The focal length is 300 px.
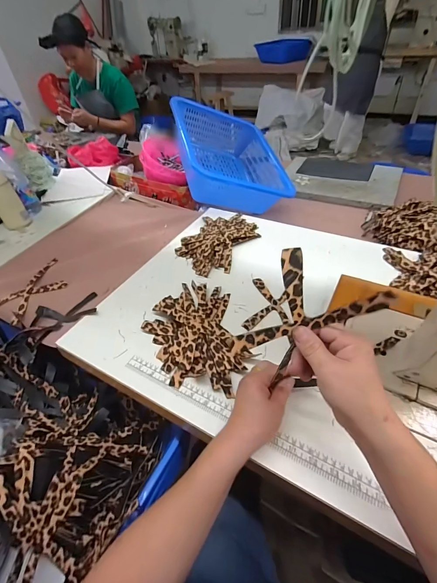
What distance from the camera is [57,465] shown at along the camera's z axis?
50.1 centimetres

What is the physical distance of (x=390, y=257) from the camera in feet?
2.02

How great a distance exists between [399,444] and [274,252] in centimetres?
47.3

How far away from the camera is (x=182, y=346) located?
47.7 cm

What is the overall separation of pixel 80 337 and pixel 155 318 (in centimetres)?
13.5

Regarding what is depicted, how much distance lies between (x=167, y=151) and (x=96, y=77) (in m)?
0.94

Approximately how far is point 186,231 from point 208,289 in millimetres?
236

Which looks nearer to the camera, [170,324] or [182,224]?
[170,324]

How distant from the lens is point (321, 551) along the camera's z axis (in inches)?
31.66

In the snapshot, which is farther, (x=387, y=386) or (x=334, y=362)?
(x=387, y=386)

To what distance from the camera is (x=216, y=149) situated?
109.5 cm

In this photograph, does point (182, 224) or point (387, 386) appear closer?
point (387, 386)

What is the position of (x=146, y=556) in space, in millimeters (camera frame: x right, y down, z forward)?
(-69, 255, 287)

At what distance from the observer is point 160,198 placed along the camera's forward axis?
0.97 m

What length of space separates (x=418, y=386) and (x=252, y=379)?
23.0cm

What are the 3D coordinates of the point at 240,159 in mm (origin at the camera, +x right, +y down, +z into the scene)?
(84, -489, 1105)

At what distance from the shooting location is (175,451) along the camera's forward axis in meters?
0.48

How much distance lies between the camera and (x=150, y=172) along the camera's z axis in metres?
0.97

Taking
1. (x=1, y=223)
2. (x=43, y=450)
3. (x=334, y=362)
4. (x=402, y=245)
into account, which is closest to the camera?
(x=334, y=362)

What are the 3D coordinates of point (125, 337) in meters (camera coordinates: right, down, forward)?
(-0.164, 0.081, 0.523)

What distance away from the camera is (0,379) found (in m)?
0.63

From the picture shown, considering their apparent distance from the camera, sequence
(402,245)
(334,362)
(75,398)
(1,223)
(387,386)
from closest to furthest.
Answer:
1. (334,362)
2. (387,386)
3. (75,398)
4. (402,245)
5. (1,223)

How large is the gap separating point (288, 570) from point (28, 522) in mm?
771
